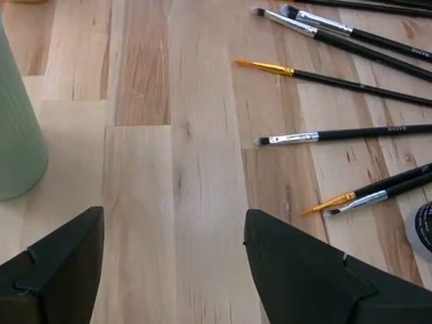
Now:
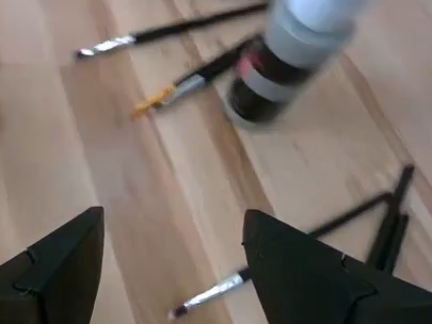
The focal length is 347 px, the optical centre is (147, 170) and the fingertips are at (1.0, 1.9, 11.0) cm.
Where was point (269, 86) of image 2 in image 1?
out of view
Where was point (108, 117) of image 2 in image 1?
[280, 209]
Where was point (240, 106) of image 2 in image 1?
[429, 237]
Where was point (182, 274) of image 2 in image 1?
out of view
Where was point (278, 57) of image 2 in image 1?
out of view
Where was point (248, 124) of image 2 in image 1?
out of view
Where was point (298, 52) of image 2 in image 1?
out of view
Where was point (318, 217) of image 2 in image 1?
out of view
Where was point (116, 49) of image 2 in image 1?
[299, 142]
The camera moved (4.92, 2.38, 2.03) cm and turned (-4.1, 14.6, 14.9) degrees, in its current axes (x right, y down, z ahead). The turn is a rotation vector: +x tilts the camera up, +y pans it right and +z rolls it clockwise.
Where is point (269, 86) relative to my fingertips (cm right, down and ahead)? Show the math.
In image 1: out of view, so can't triangulate
Depth ≈ 16.4 cm
Right of the camera = (x − centre x) × depth ÷ focal length = (269 − 147) × 16.4 ÷ 347 = 5.8 cm
Down from the camera = (y − centre y) × depth ÷ focal length = (86 − 170) × 16.4 ÷ 347 = -4.0 cm
From the fingertips = (right, down, depth) − fingertips = (5.8, -4.0, 16.4) − (1.0, 1.9, 11.0) = (4.8, -5.9, 5.4) cm
Would the fingertips close on that exact spot? no
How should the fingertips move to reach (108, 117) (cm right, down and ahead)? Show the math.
In image 1: (280, 209)
Lens distortion: small
Without the rotation = (280, 209) rotated by (4.1, -14.6, -14.9) degrees = (188, 160)
Disparity in x = 188 − 108 = 80 px
Pixels from centre = 188 − 147 = 41 px
Depth = (focal length × move right − pixels from centre × move ahead) ÷ disparity = (347 × 4.92 − 41 × 2.03) ÷ 80 = (1707.24 − 83.23) ÷ 80 = 1624.01 ÷ 80 = 20.3 cm
Right of the camera = (x − centre x) × depth ÷ focal length = (108 − 147) × 20.3 ÷ 347 = -2.3 cm
Down from the camera = (y − centre y) × depth ÷ focal length = (117 − 170) × 20.3 ÷ 347 = -3.1 cm
From the fingertips = (right, down, depth) − fingertips = (-2.3, -3.1, 20.3) − (1.0, 1.9, 11.0) = (-3.3, -5.0, 9.3) cm
Would the fingertips close on that exact spot? no
